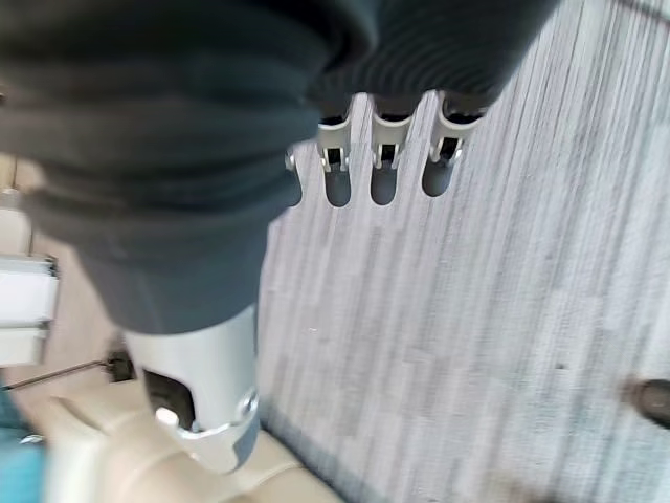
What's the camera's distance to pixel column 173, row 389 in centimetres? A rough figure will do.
7 cm
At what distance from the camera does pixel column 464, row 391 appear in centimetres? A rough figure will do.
66 cm
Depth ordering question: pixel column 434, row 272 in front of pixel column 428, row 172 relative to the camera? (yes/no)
no
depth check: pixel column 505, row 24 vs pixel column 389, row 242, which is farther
pixel column 389, row 242
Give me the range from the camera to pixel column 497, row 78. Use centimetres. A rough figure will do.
8 cm
